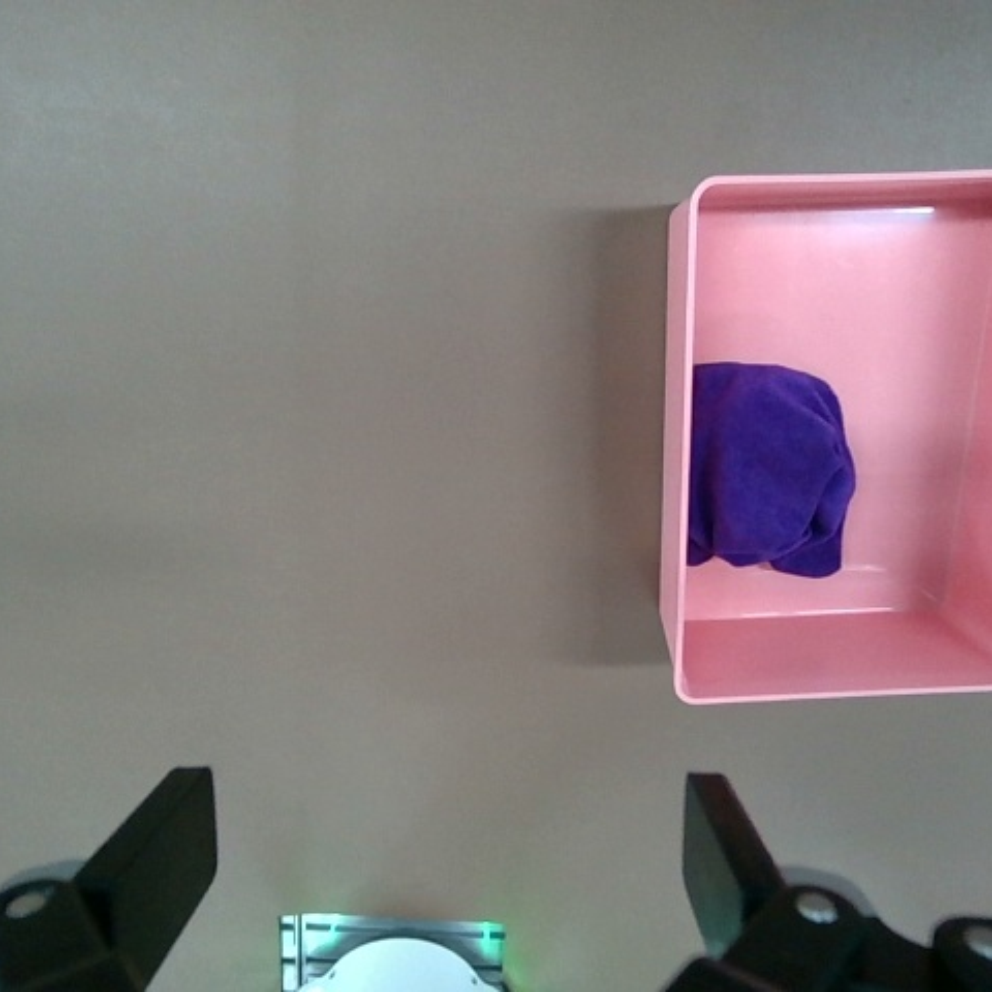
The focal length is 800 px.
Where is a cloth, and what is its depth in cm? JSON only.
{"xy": [769, 455], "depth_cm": 52.5}
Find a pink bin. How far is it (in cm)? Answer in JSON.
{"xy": [945, 294], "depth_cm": 54.4}
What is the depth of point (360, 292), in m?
0.54
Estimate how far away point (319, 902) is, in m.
0.69
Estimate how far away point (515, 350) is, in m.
0.55
